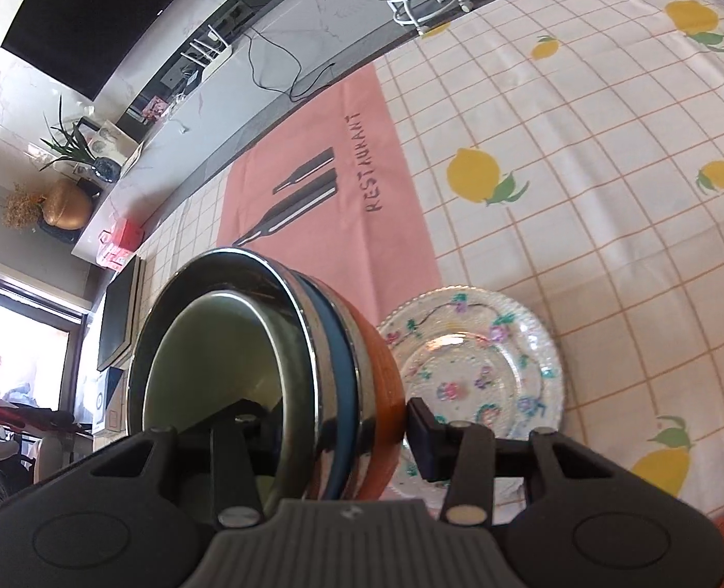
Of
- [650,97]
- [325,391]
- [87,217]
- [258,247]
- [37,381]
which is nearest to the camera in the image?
[325,391]

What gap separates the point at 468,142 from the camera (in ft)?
1.079

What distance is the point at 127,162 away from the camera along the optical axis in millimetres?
1709

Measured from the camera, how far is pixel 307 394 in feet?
0.319

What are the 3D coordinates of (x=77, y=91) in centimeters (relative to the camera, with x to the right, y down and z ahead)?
(-137.4, -101.9, 131.2)

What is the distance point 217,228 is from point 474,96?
39.1 centimetres

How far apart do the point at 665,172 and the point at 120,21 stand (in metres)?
1.896

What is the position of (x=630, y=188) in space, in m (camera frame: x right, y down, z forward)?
(0.197, -0.080, 0.227)

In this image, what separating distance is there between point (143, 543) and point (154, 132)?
2027mm

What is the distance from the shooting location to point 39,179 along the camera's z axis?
1.694 m

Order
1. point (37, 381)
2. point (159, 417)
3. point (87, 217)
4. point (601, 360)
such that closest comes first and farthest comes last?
point (159, 417), point (601, 360), point (87, 217), point (37, 381)

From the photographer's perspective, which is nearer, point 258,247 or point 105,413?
point 258,247

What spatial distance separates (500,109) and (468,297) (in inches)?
7.81

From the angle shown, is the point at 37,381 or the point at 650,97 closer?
the point at 650,97

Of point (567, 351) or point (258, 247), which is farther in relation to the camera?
point (258, 247)

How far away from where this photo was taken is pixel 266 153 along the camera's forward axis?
54.1 cm

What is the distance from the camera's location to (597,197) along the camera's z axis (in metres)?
0.242

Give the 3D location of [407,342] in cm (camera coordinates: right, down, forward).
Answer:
(3.2, 3.4, 27.2)

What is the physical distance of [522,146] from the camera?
294 mm

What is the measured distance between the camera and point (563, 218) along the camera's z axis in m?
0.253

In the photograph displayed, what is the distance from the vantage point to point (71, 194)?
1787 millimetres

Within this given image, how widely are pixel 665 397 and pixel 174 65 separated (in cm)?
205.4

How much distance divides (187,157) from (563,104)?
6.041 feet
